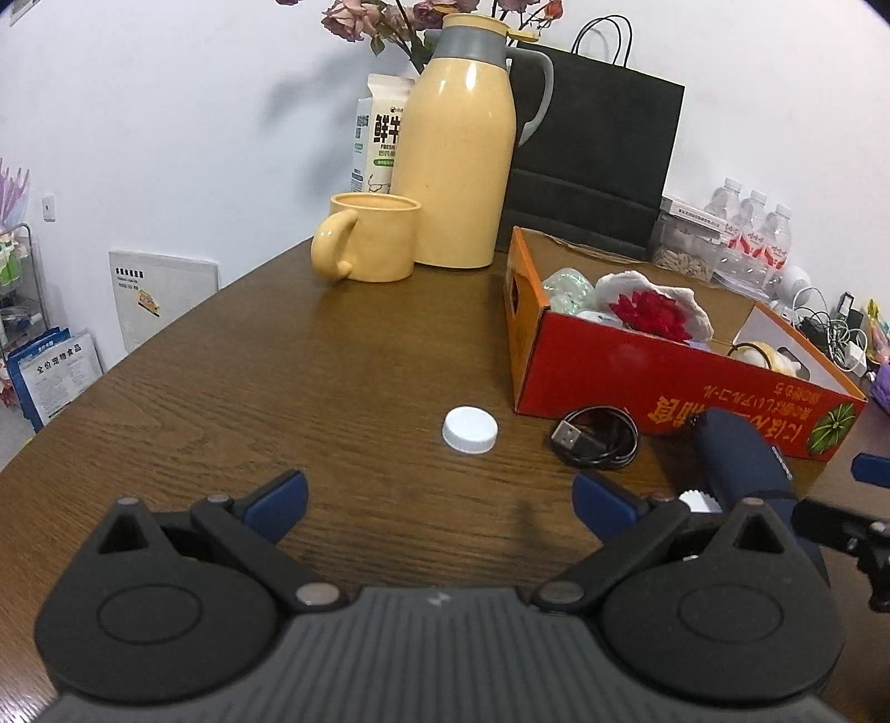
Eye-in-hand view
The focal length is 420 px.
> how wide is the white lid @ (468, 430), more than 12 mm?
Yes.
> Is it the black paper bag @ (588, 177) or the yellow mug @ (366, 239) that's closer to the camera? Answer in a sentence.
The yellow mug is the nearer one.
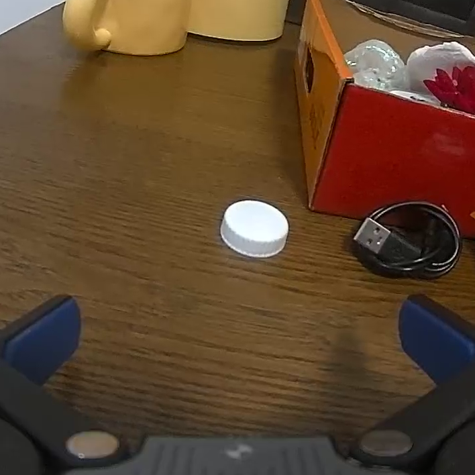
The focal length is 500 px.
> Is it the yellow mug @ (128, 5) or the box @ (374, 147) that's closer to the camera? Answer in a sentence.
The box is the nearer one.
